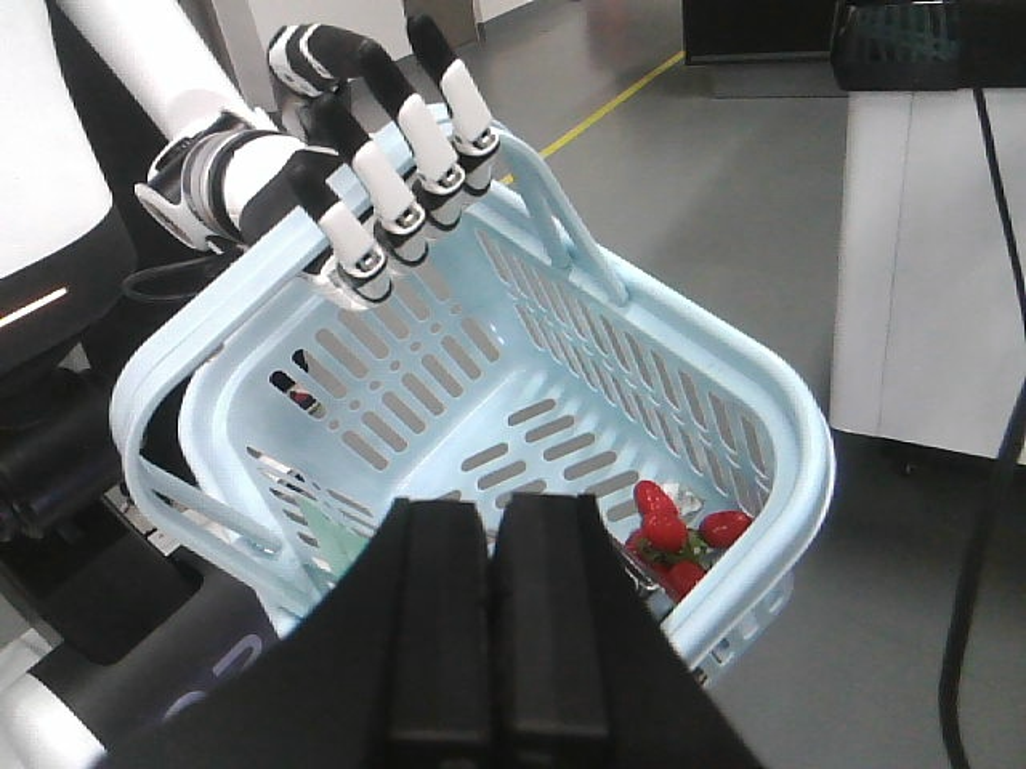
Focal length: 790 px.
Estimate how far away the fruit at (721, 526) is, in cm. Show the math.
Physical size ≈ 2.3 cm
Edges: (707, 541), (737, 511)
Size in pixels = √((737 − 707)² + (541 − 511)²) = 42 px
Depth = focal length × physical size ÷ size in pixels = 790 × 2.3 ÷ 42 = 43.3 cm
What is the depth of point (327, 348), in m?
0.48
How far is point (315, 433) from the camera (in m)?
0.49
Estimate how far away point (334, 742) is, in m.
0.07
